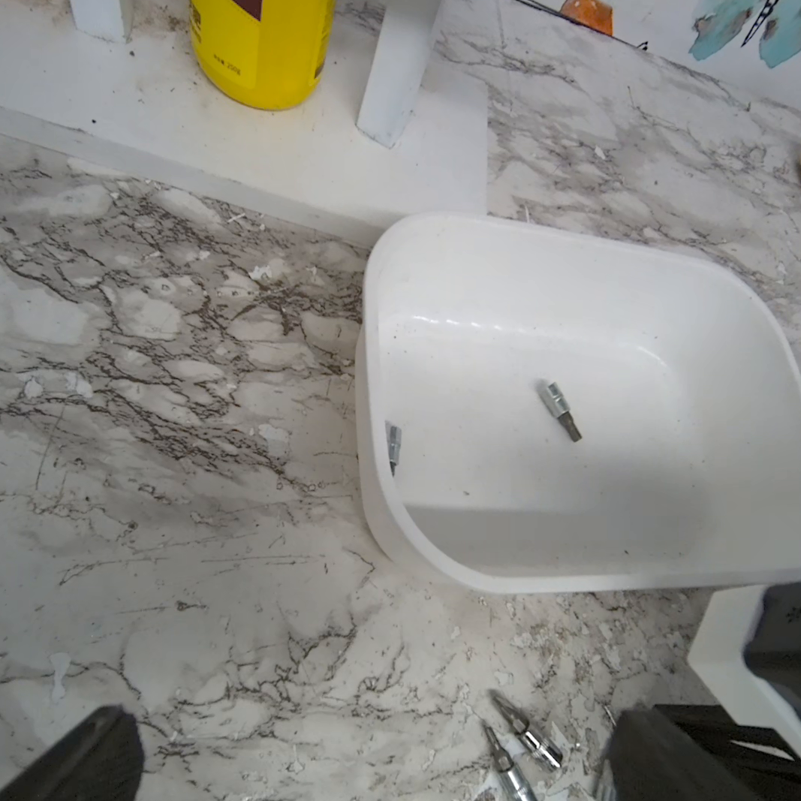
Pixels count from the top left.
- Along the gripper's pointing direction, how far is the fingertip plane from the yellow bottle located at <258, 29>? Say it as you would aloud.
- Two hundred forty millimetres
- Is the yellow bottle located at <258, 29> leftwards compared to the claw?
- Yes
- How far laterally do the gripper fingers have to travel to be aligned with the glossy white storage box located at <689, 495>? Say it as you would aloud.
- Right: one hundred ninety-one millimetres
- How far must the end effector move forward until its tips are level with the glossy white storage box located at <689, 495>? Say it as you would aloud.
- One hundred ninety-seven millimetres
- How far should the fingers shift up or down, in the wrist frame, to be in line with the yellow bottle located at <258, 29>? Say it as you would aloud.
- Up: one hundred forty-six millimetres
